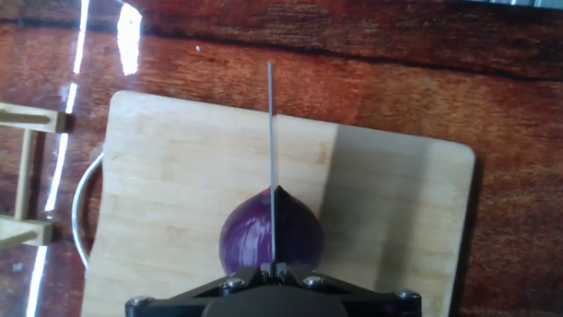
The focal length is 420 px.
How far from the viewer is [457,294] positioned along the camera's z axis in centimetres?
38.7

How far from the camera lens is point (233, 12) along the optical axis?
1.309ft

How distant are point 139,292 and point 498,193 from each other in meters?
0.345

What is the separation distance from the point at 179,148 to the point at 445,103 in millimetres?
250

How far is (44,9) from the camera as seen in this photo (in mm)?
415

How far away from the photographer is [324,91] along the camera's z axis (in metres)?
0.393

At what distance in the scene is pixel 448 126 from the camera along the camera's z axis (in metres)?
0.384

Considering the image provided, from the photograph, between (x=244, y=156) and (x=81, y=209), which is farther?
(x=81, y=209)

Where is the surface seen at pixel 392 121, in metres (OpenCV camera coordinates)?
(0.103, -0.035, 0.388)

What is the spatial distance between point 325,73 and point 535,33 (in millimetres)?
191

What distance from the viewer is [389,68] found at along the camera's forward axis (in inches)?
15.26

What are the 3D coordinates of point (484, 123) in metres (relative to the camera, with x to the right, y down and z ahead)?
(0.185, -0.032, 0.382)

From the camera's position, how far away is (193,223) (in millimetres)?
389

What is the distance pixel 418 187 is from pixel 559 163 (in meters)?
0.131

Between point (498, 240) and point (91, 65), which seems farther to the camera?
point (91, 65)

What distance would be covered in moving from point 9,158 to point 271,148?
0.268 meters

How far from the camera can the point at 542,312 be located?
0.381 meters

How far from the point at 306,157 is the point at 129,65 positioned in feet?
0.642

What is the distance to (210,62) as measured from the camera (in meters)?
0.402

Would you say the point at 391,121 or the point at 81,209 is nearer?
the point at 391,121

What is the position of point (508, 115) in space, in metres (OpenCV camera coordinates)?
(0.206, -0.039, 0.380)
